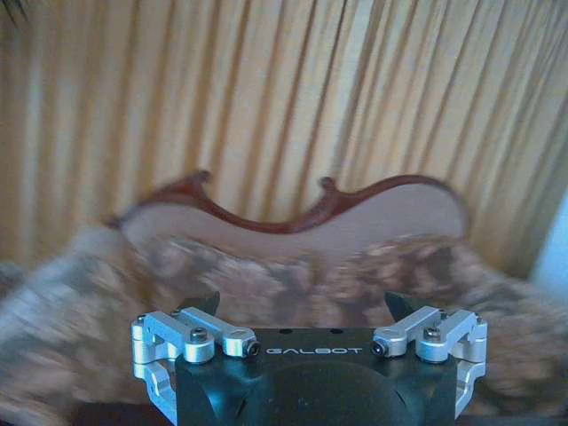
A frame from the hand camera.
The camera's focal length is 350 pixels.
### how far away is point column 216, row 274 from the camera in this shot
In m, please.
I'd say 1.28 m.

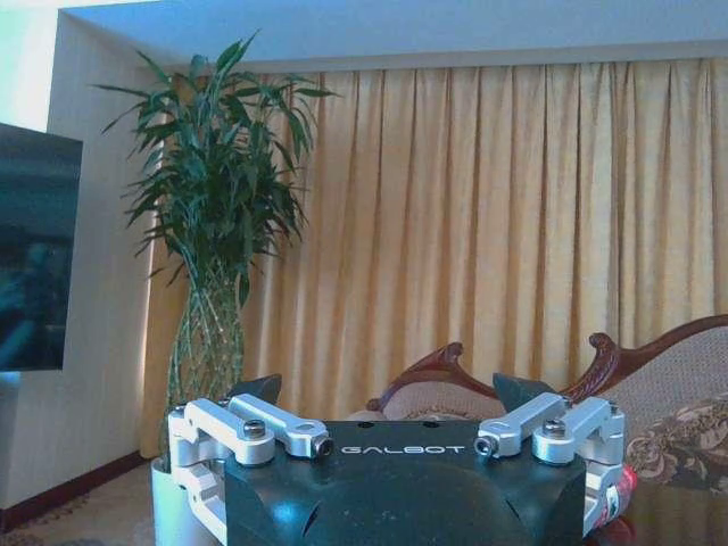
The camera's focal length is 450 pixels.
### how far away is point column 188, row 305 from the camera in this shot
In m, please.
I'd say 1.83 m.

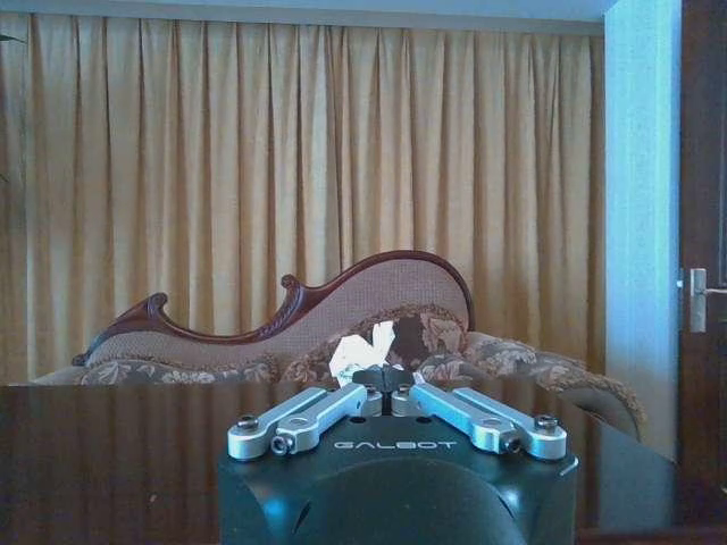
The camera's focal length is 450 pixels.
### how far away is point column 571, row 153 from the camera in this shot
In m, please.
I'd say 2.59 m.

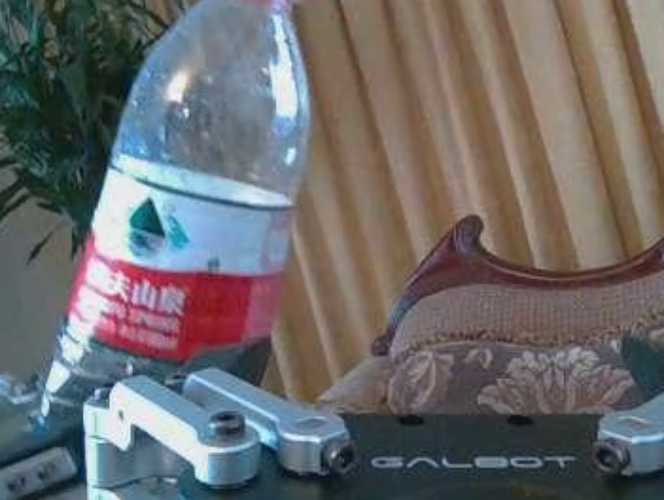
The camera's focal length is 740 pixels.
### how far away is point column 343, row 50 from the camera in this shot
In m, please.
I'd say 2.47 m.

